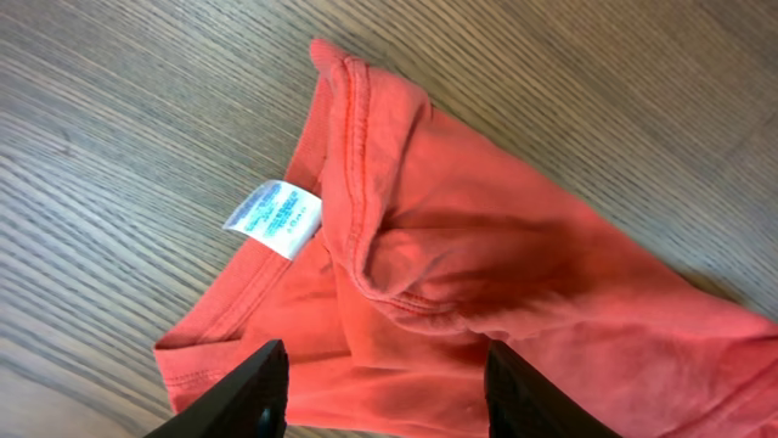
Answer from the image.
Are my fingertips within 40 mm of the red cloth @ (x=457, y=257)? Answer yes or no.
No.
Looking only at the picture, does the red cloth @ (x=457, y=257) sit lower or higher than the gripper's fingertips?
Higher.
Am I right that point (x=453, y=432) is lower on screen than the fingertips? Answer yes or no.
Yes.
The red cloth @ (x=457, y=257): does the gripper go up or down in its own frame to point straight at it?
Down.
